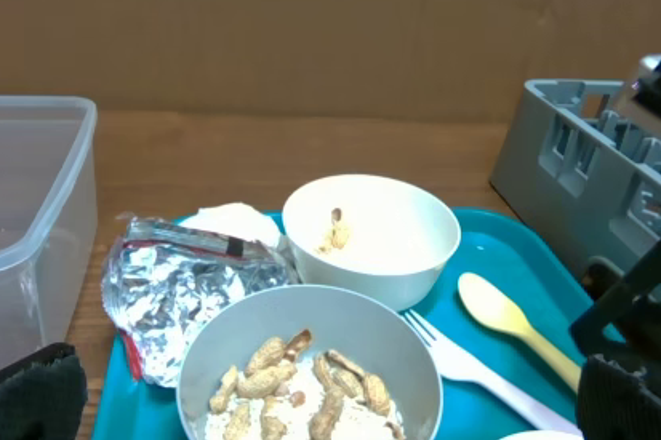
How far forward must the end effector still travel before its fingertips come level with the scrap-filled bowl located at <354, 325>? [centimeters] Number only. 15.2
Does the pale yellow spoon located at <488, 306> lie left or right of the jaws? right
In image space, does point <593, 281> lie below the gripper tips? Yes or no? no
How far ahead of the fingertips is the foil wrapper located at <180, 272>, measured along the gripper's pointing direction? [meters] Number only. 0.169
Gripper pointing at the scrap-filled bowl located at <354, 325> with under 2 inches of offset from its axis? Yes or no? no
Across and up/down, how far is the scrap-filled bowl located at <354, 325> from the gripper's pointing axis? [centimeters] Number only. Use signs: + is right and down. 1.2, 12.0
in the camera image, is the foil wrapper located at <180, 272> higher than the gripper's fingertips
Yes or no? yes
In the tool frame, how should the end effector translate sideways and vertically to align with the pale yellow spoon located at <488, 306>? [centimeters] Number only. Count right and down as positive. 10.3, 14.6
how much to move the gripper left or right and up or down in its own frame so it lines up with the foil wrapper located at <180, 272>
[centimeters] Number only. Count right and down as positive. -8.5, 9.8
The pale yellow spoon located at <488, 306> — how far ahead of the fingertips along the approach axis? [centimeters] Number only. 20.1
